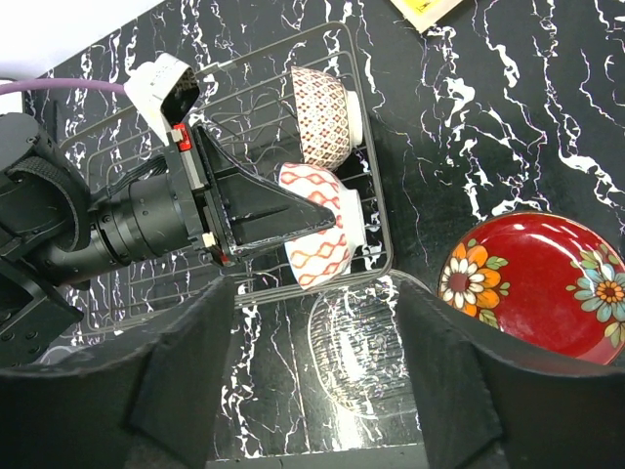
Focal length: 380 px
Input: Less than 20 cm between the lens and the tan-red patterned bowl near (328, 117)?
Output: No.
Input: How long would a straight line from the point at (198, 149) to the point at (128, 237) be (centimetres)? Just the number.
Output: 7.8
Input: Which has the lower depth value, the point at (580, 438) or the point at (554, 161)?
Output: point at (580, 438)
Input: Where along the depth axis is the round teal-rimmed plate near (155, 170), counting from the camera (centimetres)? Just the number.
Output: Not in this picture.
